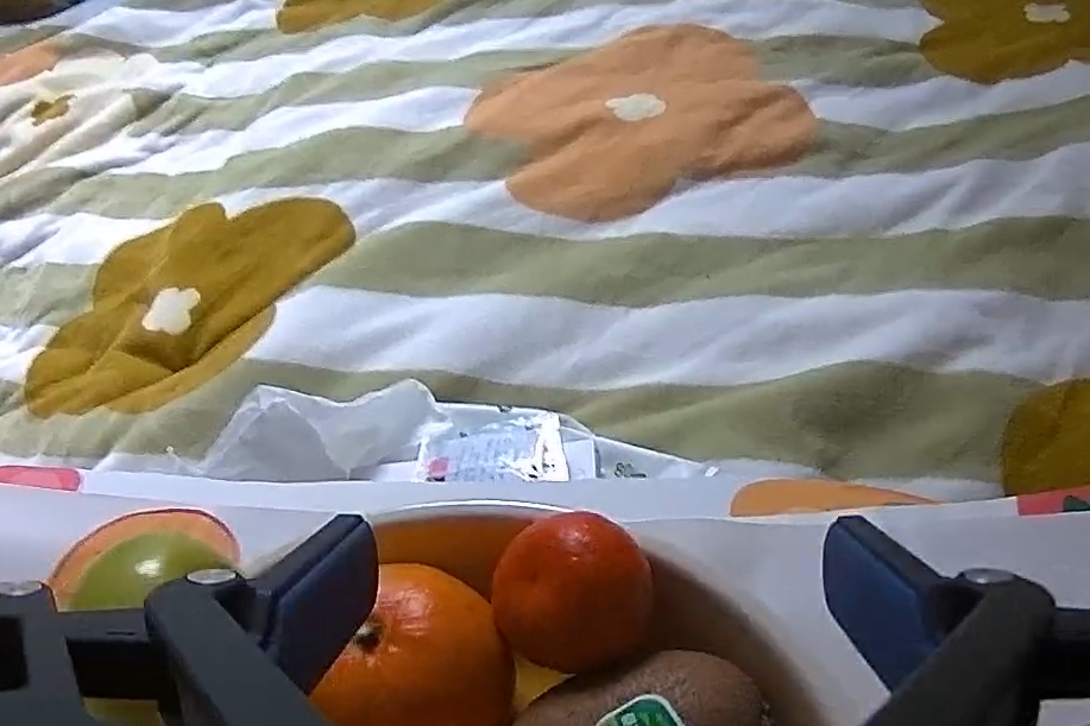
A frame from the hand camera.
Can you tell whether the small tangerine near 574,588 is broader than 8.4 cm?
Nope.
Ranking the white bowl near 729,582 and the stickered kiwi near 642,714 by distance from the camera, which comes out farther? Reply in plain English.
The farther one is the white bowl.
Report the point-to-point distance between the small tangerine near 574,588 and the stickered kiwi near 642,714. Reply in plain English.
The distance is about 3.3 cm.
